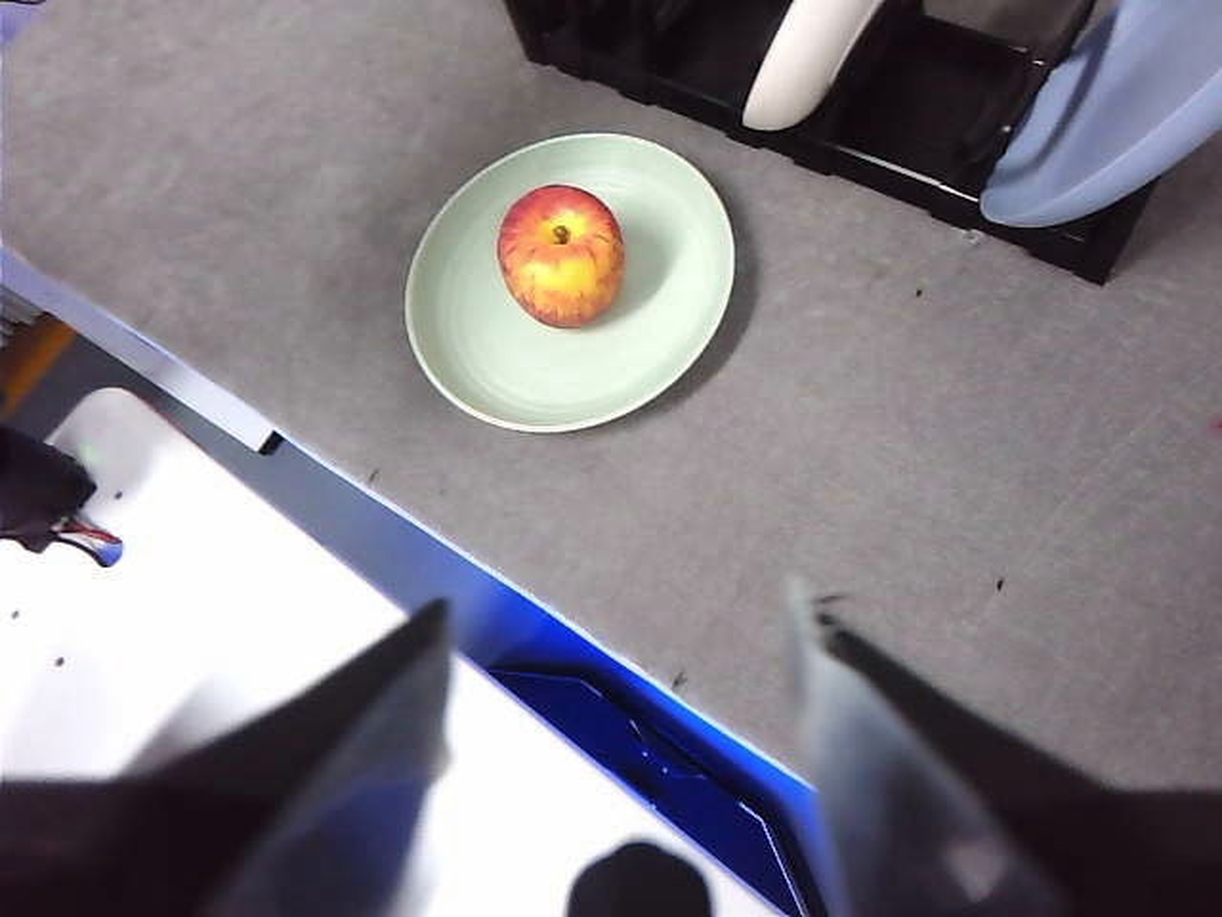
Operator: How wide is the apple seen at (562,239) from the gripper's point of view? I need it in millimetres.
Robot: roughly 67 mm
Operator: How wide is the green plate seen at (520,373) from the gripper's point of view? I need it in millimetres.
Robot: roughly 198 mm
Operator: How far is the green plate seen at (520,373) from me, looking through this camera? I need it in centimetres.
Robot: roughly 50.5 cm
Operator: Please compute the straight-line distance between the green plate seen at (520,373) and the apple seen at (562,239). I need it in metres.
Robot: roughly 0.084 m
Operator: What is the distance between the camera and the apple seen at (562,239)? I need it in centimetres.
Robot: roughly 46.3 cm
